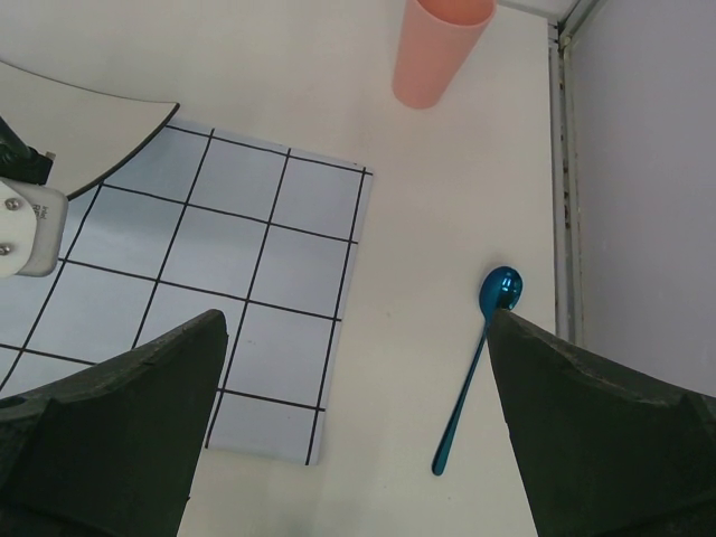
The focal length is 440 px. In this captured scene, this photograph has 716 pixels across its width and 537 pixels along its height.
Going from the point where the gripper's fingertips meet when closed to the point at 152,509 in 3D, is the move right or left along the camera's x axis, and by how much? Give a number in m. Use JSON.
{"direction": "left", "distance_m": 0.044}

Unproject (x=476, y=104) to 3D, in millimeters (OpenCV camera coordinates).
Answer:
(142, -204, 542)

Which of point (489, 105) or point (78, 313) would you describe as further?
point (489, 105)

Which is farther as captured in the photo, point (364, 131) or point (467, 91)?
point (467, 91)

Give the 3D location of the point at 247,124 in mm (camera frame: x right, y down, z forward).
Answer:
(-123, -155, 471)

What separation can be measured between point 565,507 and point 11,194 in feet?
0.756

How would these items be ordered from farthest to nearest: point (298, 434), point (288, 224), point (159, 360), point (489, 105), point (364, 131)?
point (489, 105) > point (364, 131) > point (288, 224) > point (298, 434) > point (159, 360)

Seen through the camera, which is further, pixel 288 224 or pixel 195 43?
pixel 195 43

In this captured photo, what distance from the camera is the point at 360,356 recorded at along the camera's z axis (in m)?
0.404

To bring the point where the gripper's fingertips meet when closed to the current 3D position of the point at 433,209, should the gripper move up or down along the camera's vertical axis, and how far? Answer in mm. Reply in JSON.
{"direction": "up", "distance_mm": 80}

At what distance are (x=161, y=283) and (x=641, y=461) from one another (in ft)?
1.306

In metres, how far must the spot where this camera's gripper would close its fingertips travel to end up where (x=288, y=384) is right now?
0.258

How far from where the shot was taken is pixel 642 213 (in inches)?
17.72

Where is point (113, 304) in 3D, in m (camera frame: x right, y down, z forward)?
(-0.218, 0.032, 0.382)

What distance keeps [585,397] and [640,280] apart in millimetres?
423

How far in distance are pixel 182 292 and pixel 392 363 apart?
202 millimetres

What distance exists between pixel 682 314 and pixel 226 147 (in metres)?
0.463

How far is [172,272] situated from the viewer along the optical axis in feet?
1.316

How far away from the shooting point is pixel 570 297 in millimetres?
493

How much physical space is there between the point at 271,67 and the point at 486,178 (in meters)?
0.280

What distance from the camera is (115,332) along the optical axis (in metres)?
0.374

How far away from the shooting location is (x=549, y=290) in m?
0.465

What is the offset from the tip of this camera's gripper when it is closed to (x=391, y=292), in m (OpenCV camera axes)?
(0.031, 0.007, 0.282)

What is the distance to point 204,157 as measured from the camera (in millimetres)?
448

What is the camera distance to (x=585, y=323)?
0.492m

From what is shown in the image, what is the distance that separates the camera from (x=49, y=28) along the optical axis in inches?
18.57

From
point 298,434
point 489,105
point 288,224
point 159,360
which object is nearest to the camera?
point 159,360
